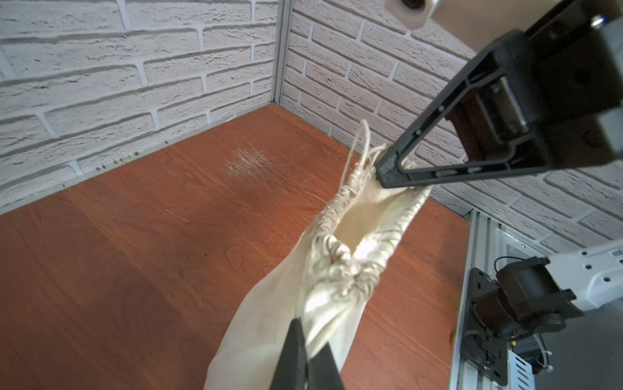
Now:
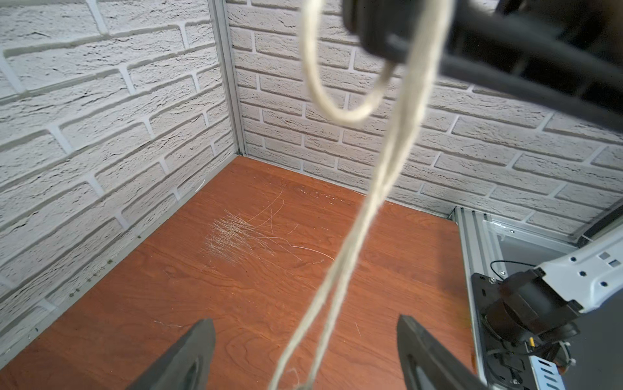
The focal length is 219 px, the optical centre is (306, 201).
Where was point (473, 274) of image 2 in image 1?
[473, 268]
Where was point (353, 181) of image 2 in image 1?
hidden
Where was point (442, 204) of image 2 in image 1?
[459, 203]
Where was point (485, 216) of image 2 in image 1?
[499, 226]
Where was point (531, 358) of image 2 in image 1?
[510, 353]
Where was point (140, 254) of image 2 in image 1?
[164, 155]
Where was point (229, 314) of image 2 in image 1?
[234, 226]
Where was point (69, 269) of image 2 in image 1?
[102, 143]
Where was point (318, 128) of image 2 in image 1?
[357, 94]
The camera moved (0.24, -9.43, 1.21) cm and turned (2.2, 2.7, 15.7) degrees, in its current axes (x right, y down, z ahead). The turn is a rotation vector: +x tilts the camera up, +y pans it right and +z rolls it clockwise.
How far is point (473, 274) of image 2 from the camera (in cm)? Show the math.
In image 1: (473, 268)
Lens distortion: small
With the camera's turn undone = (473, 268) rotated by (-2.2, -2.7, -15.7) degrees = (471, 229)
Disparity in y = 229 - 274 = -45 px
Pixels from centre = 229 - 201 = 28 px
Depth = (focal length · move down - pixels from centre · move ahead) / disparity = (219 · (-9.43) - 28 · 1.21) / (-45) = (-2065.17 - 33.88) / (-45) = -2099.05 / (-45) = 46.6 cm
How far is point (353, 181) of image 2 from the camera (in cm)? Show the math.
In image 1: hidden, so can't triangulate
Estimated depth ≈ 70.7 cm
